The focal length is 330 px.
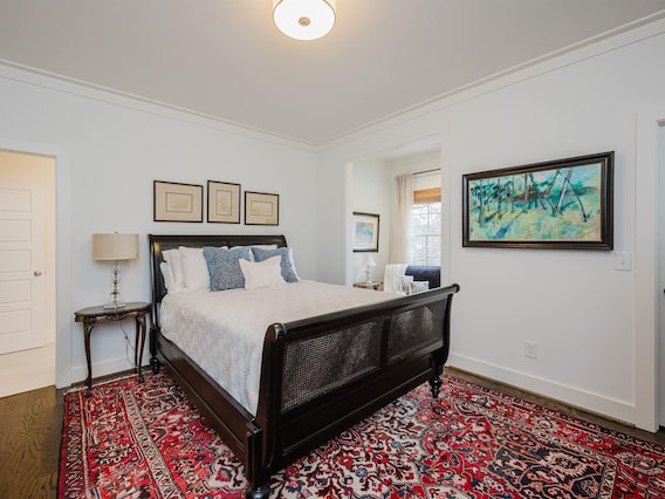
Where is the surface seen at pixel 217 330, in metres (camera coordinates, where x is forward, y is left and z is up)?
(2.11, 0.74, -0.52)

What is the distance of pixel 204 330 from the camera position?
2268 millimetres

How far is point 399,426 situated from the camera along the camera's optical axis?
232 centimetres

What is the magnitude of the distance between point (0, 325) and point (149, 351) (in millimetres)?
1855

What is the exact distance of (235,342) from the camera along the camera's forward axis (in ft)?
6.19

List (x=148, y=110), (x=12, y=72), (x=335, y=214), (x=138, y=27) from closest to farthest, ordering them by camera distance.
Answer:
1. (x=138, y=27)
2. (x=12, y=72)
3. (x=148, y=110)
4. (x=335, y=214)

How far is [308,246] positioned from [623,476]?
12.8ft

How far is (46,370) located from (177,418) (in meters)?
1.93

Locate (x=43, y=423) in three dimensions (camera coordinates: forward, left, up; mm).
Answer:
(2336, 2072, -1246)

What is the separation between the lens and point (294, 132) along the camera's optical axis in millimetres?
4414

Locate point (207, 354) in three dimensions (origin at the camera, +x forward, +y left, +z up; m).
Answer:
(2.18, 0.83, -0.70)

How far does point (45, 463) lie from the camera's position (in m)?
1.92

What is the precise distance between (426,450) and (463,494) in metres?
0.36

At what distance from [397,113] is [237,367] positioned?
3.18m

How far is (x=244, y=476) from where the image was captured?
1.84 m

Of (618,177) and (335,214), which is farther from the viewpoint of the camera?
(335,214)

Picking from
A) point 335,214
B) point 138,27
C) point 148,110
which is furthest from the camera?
point 335,214

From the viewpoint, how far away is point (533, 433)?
224cm

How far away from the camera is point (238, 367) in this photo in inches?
72.0

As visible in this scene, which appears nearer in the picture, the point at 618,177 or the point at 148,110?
the point at 618,177

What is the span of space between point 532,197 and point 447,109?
124 cm

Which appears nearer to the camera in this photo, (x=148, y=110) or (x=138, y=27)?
(x=138, y=27)

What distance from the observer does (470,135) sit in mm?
3204
